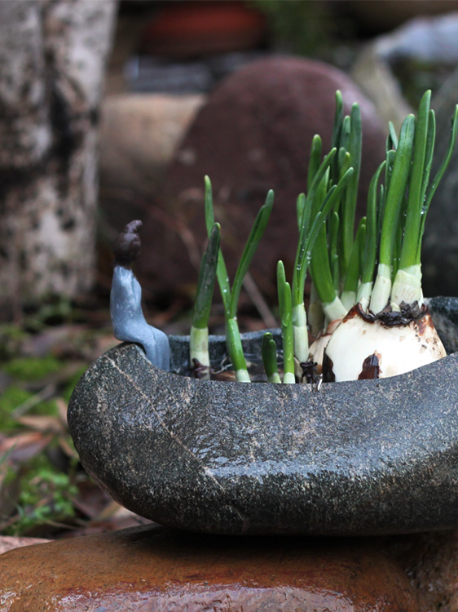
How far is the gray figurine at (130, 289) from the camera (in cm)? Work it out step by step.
Edge pixels: (130, 221), (165, 371)
Actual size ~ 8.9 cm
Size in pixels = sqrt((165 - 130)**2 + (371 - 221)**2) = 154 px
Focal length ~ 1870 px
Distance = focal length * actual size / size in pixels = 1870 * 8.9 / 154 = 108.1 cm
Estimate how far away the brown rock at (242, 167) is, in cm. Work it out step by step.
Edge pixels: (137, 211), (363, 211)
Actual size ~ 24.0 cm
Size in pixels = 363 - 137 = 226 px
Distance = focal length * actual size / size in pixels = 1870 * 24.0 / 226 = 198.6 cm
